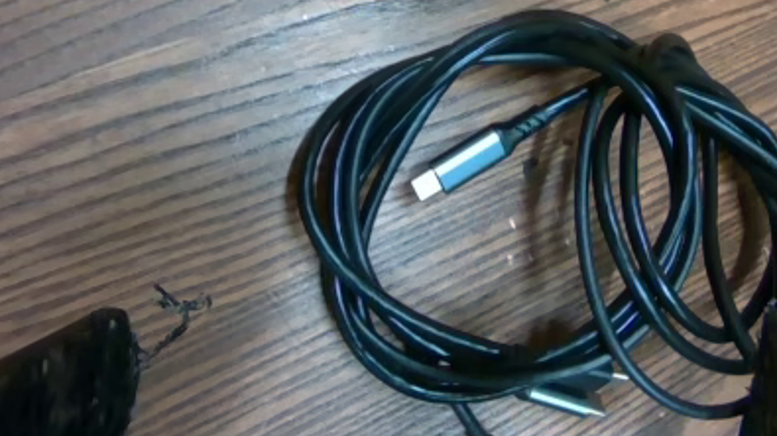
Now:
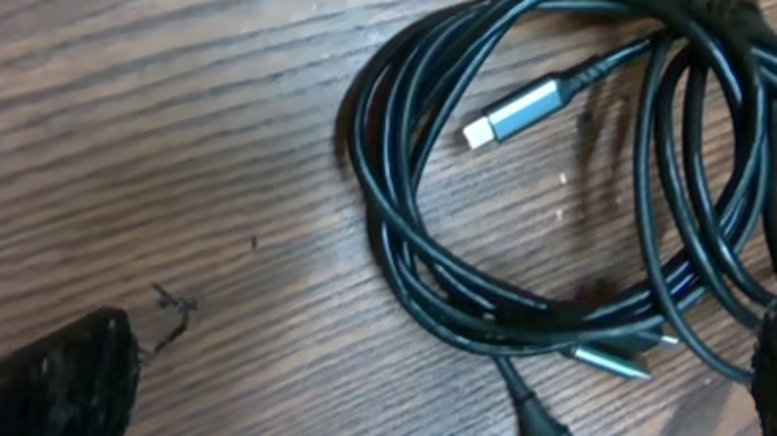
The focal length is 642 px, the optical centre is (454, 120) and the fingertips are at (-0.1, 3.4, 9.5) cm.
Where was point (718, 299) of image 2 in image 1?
[663, 336]
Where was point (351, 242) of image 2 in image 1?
[305, 297]
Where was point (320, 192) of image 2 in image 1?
[273, 249]
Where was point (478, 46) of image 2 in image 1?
[422, 102]
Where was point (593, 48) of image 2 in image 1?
[535, 96]
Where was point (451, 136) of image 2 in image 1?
[401, 188]
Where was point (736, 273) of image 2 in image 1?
[678, 311]
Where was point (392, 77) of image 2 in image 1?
[340, 135]
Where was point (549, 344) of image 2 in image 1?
[504, 388]
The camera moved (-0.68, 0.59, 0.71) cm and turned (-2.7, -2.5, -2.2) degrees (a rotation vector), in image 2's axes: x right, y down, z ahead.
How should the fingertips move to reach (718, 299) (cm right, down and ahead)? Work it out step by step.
Match in image 1: (663, 336)
Lens distortion: small
Corrected for the turn = (663, 336) rotated by (2.7, 2.5, 2.2) degrees = (683, 314)
Shift in x = 683 - 718 = -35 px
Pixels from centre = 683 - 454 = 229 px
Depth = (focal length * move right - pixels from centre * move ahead) / shift = (642 * (-0.68) - 229 * 0.71) / (-35) = (-436.56 - 162.59) / (-35) = -599.15 / (-35) = 17.1 cm
Right of the camera = (x - centre x) * depth / focal length = (718 - 454) * 17.1 / 642 = 7.0 cm
Down from the camera = (y - centre y) * depth / focal length = (299 - 120) * 17.1 / 642 = 4.8 cm
Offset = (right, down, depth) - fingertips = (7.0, 4.8, 17.1) - (-0.1, 3.4, 9.5) = (7.1, 1.4, 7.6) cm
If I closed now, would that point be between the fingertips? no
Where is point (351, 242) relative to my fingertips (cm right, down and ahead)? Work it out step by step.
Match in image 1: (305, 297)
Lens distortion: small
Corrected for the turn = (305, 297) rotated by (2.7, 2.5, 2.2) degrees = (330, 258)
Shift in x = 330 - 351 = -21 px
Pixels from centre = 330 - 454 = -124 px
Depth = (focal length * move right - pixels from centre * move ahead) / shift = (642 * (-0.68) - (-124) * 0.71) / (-21) = (-436.56 - (-88.04)) / (-21) = -348.52 / (-21) = 16.6 cm
Right of the camera = (x - centre x) * depth / focal length = (351 - 454) * 16.6 / 642 = -2.7 cm
Down from the camera = (y - centre y) * depth / focal length = (242 - 120) * 16.6 / 642 = 3.2 cm
Offset = (right, down, depth) - fingertips = (-2.7, 3.2, 16.6) - (-0.1, 3.4, 9.5) = (-2.6, -0.2, 7.1) cm
If I closed now, would that point be between the fingertips? no
